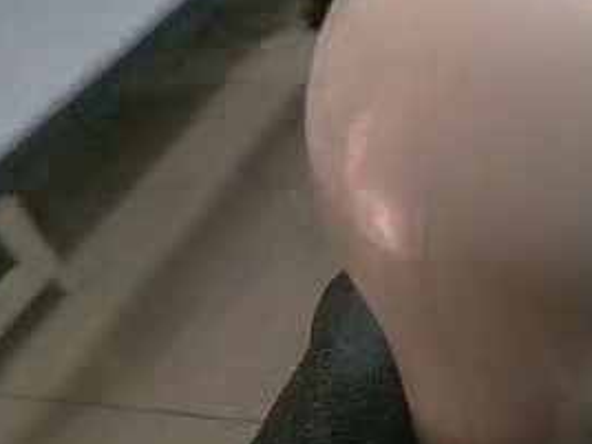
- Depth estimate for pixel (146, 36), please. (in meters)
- approx. 0.511 m
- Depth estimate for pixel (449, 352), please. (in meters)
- approx. 0.056 m
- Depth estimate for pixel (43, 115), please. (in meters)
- approx. 0.461 m
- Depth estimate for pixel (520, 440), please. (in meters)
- approx. 0.057 m
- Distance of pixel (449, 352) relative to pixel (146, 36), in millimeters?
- approx. 476 mm
